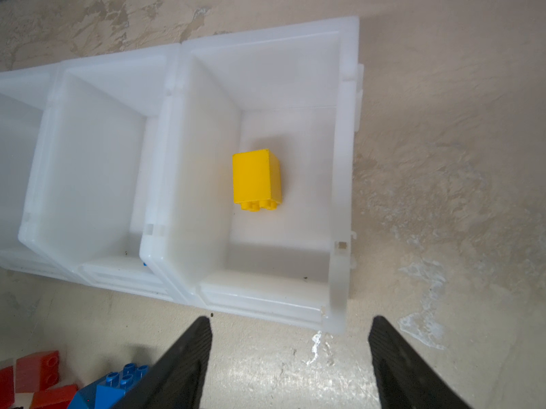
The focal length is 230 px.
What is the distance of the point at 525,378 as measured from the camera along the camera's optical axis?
141 millimetres

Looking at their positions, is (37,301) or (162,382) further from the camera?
(37,301)

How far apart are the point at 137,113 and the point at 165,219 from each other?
0.547ft

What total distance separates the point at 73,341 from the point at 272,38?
352 mm

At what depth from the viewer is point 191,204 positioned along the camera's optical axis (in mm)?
170

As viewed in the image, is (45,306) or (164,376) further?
(45,306)

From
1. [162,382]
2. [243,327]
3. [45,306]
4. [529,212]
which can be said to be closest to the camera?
[162,382]

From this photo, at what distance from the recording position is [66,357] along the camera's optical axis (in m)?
0.28

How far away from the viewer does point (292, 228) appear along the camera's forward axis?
203 mm

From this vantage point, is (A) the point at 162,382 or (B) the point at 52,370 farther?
(B) the point at 52,370

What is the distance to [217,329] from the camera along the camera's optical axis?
22.0 centimetres

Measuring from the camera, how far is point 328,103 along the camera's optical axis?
0.651 ft

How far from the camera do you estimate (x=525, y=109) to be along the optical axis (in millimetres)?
156

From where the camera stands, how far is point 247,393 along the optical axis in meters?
0.20

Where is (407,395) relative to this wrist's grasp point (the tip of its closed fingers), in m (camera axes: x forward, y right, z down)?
(-0.030, 0.033, 0.003)

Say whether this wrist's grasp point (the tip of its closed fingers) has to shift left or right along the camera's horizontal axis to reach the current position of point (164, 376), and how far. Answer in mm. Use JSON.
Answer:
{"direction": "left", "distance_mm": 36}

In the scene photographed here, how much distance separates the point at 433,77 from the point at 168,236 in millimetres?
234

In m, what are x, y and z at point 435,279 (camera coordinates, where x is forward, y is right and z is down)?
(0.164, 0.122, 0.053)

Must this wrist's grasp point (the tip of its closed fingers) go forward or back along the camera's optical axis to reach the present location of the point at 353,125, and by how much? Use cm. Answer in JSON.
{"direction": "forward", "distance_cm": 2.7}

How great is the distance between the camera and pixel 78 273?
0.713 feet

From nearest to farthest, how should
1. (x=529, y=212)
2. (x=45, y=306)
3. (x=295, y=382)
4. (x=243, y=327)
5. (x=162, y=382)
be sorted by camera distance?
(x=162, y=382)
(x=529, y=212)
(x=295, y=382)
(x=243, y=327)
(x=45, y=306)

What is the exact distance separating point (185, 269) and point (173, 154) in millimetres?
75

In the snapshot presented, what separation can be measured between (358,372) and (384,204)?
4.90 inches

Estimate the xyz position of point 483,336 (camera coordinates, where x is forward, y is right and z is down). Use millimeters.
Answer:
(151, 148, 87)

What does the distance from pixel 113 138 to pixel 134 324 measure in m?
0.18

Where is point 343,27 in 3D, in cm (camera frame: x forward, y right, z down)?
(12.9, 4.1, -9.6)

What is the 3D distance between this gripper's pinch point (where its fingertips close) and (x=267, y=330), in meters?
0.12
